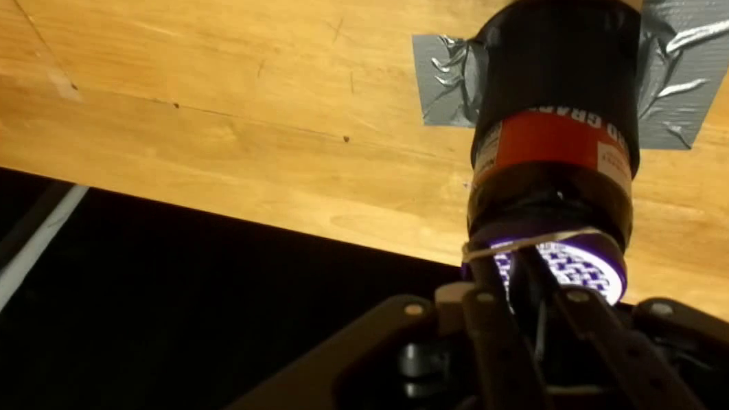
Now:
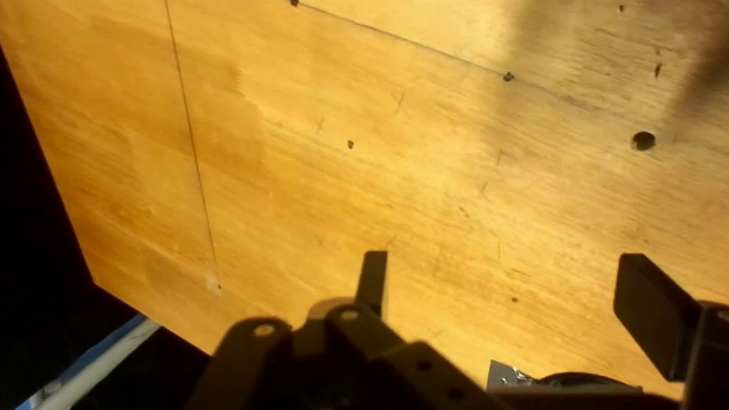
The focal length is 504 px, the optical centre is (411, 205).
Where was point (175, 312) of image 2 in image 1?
[49, 150]
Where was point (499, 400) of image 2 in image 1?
on the gripper
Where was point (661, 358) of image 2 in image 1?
on the gripper
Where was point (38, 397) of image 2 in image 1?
out of view
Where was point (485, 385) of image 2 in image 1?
[417, 79]
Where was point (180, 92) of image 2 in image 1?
out of view
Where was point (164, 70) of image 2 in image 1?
out of view
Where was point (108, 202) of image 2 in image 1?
out of view
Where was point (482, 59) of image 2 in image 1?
out of view
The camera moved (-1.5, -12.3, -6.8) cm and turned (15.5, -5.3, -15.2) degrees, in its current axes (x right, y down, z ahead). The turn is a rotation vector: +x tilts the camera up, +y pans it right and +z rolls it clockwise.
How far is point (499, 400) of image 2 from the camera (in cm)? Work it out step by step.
Match in image 1: it moves with the camera, so can't triangulate
Depth by eye ≈ 8.7 cm
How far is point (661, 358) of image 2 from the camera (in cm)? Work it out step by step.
Match in image 1: it moves with the camera, so can't triangulate
Depth by eye ≈ 13.6 cm
